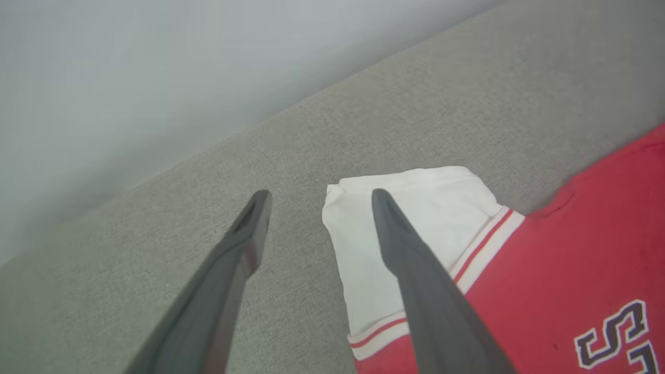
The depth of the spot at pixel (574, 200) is 0.223 m.
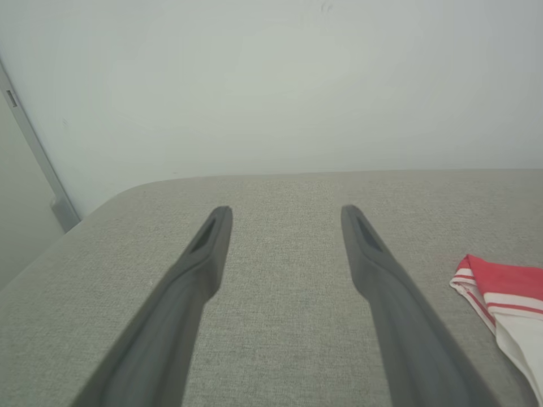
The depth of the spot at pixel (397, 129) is 0.573 m.
